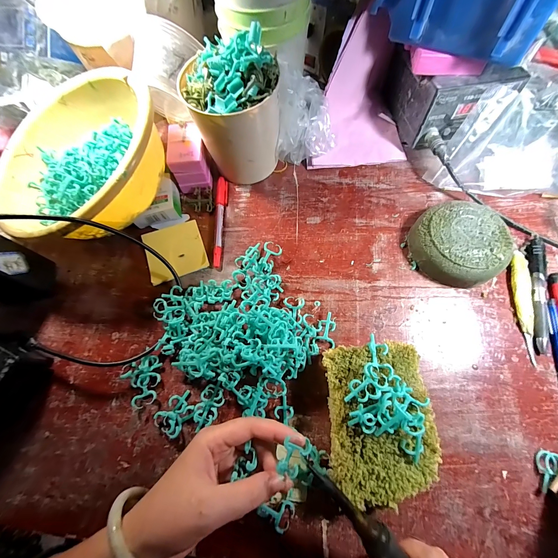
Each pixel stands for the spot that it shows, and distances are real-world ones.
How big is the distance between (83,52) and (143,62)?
89 mm

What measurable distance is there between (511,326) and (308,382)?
24.1 centimetres

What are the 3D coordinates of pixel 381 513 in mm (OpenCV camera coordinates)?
(95, 217, 241)

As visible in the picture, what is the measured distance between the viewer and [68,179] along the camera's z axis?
30.3 cm

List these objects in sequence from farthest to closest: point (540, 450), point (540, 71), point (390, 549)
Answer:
1. point (540, 71)
2. point (540, 450)
3. point (390, 549)

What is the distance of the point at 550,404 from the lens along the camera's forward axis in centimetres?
26.7

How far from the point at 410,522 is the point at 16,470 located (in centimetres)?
39.2

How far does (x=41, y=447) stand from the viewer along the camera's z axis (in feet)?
0.895

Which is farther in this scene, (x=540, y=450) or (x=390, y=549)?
(x=540, y=450)

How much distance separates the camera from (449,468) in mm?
251

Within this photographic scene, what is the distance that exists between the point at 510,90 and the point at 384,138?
5.73 inches

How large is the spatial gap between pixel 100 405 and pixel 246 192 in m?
0.319

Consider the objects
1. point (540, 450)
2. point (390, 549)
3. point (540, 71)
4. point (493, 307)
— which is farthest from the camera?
point (540, 71)

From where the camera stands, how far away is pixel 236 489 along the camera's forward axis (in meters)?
0.195

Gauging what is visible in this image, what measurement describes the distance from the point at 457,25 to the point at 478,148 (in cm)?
14.1

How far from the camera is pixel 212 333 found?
29.4cm

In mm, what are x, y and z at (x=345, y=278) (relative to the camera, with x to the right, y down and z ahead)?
(83, -1, 325)

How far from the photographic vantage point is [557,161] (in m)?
0.349

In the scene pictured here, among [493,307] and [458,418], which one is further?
[493,307]

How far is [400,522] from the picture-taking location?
0.781 feet

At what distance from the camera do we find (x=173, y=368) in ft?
0.970

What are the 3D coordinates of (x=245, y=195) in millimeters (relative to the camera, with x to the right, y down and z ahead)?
(-49, -122, 379)

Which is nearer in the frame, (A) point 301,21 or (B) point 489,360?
(B) point 489,360
